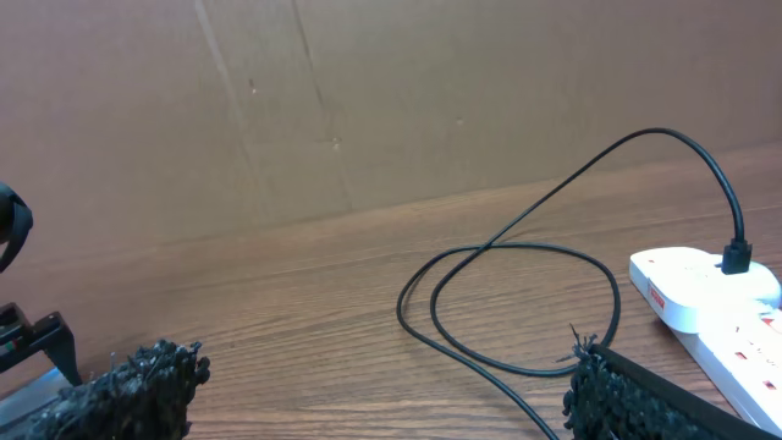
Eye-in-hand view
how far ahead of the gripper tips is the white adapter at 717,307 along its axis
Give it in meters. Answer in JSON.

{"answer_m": 0.138}

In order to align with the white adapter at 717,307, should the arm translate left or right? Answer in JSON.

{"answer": "right"}

